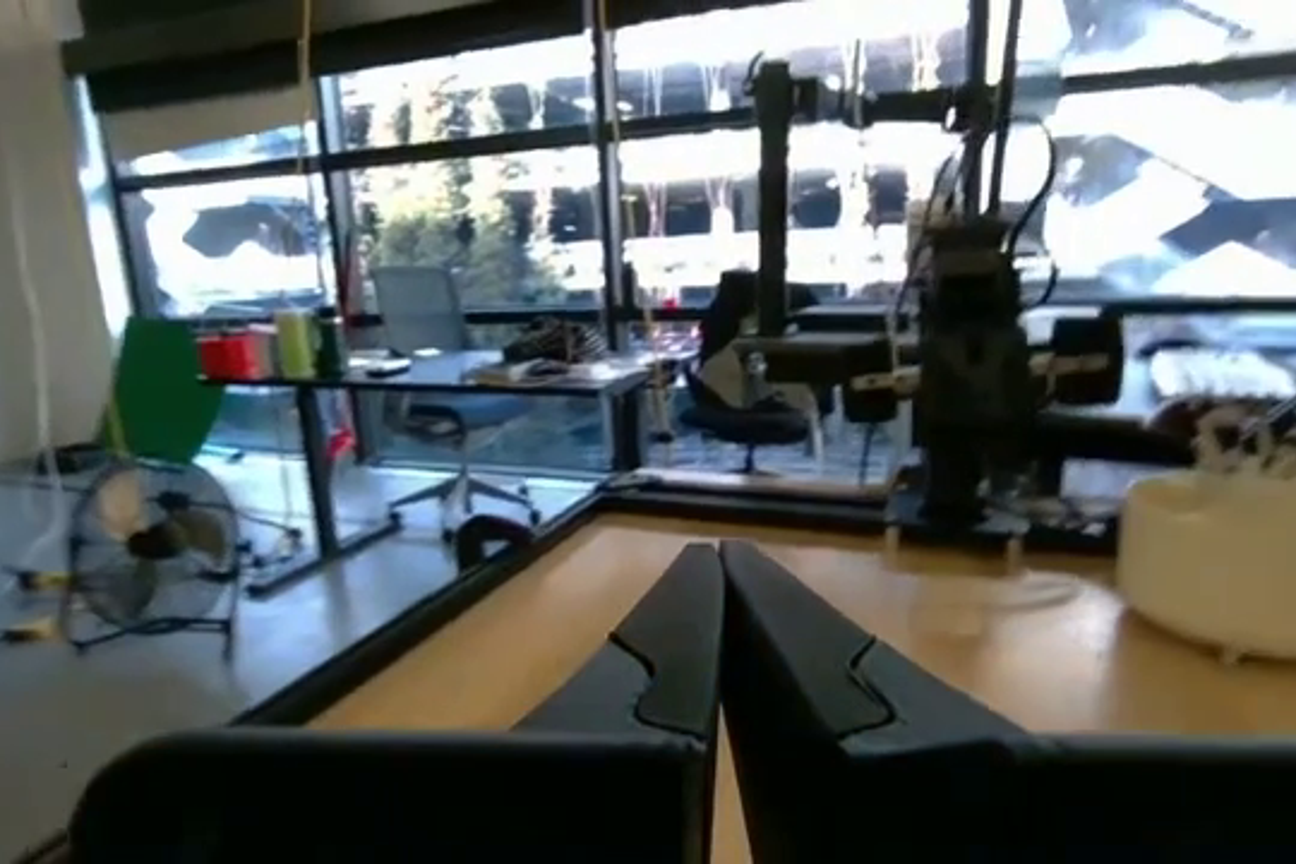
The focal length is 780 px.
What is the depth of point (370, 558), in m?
3.269
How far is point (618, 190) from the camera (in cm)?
343.1
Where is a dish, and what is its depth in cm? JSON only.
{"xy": [1263, 565], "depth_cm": 47.1}
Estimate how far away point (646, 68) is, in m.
3.242
